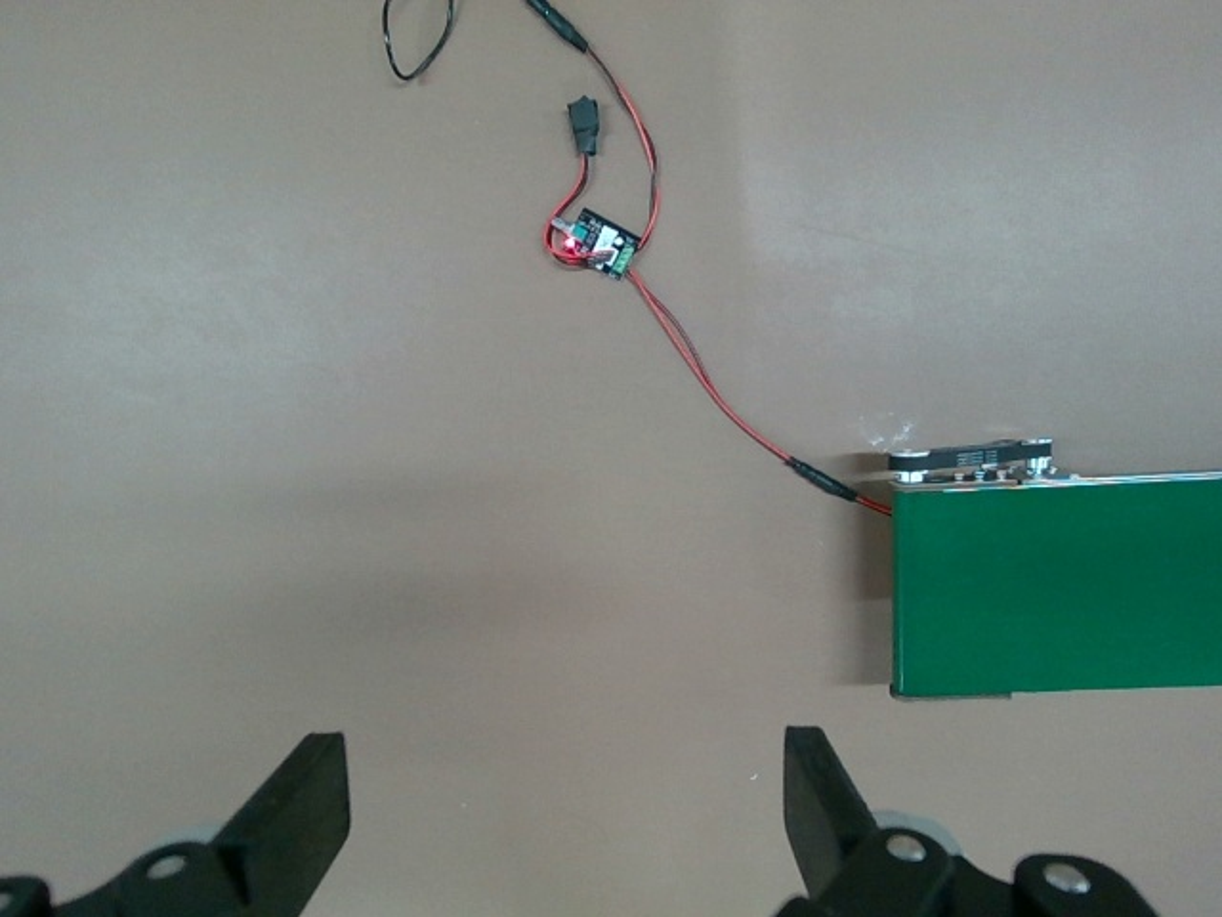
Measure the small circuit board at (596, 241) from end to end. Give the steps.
Physical span ~ 4.9 cm
Edge pixels: (571, 228), (630, 260)
Apparent span = sqrt((630 - 571)**2 + (260 - 228)**2) = 67 px
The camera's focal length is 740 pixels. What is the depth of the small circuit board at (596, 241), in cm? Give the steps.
Distance = focal length * physical span / apparent span = 740 * 4.9 / 67 = 54.1 cm
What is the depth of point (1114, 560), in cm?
50.1
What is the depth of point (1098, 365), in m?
0.55
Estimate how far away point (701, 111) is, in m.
0.54
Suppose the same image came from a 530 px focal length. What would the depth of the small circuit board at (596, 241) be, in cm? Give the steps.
Distance = focal length * physical span / apparent span = 530 * 4.9 / 67 = 38.8 cm
